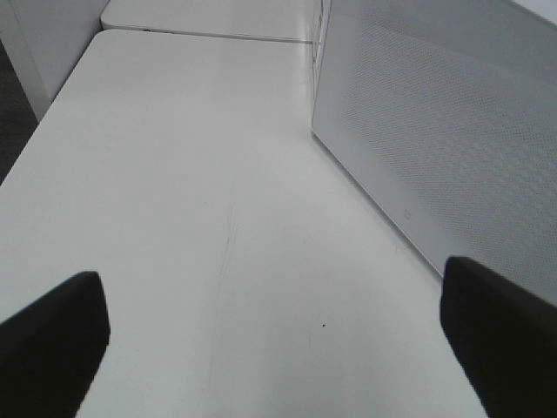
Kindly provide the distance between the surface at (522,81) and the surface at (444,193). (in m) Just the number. 0.122
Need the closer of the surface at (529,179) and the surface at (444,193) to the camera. surface at (529,179)
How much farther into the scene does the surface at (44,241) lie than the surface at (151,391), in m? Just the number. 0.090
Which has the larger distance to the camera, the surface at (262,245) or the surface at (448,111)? surface at (262,245)
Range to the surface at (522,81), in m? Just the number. 0.281
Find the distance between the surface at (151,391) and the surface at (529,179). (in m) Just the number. 0.320
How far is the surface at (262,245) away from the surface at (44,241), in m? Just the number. 0.215
